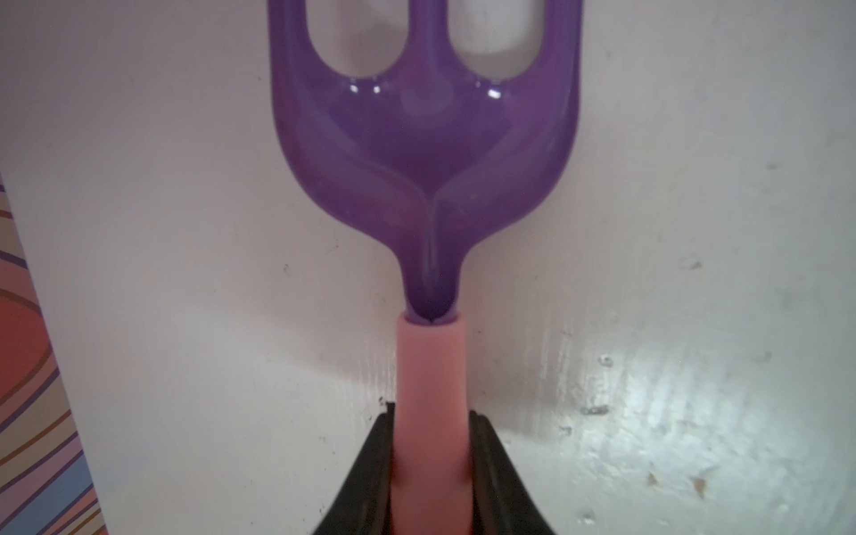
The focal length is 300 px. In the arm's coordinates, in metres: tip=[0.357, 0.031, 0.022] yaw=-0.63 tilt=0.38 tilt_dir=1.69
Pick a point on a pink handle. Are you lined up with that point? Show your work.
Pink handle: at (432, 471)
Spot straight below the gripper: (429, 432)
Error right in the picture ≈ 0.006 m
Error up in the picture ≈ 0.005 m, after correcting for the viewing angle (in raw pixels, the point is below the landing spot)
Picture right, in the arm's axes = (cos(yaw), sin(yaw)) = (cos(-0.63), sin(-0.63)) = (0.808, -0.589)
Picture up, in the arm's axes = (-sin(yaw), cos(yaw)) = (0.589, 0.808)
Move = error right × picture right + error up × picture up = 0.006 × (0.808, -0.589) + 0.005 × (0.589, 0.808) = (0.008, 0.001) m
New position = tip + move = (0.357, 0.031) + (0.008, 0.001) = (0.365, 0.032) m
Length of the move = √(0.008² + 0.001²) = 0.008 m
Lined up (within 0.02 m)? 0.008 < 0.02, so yes
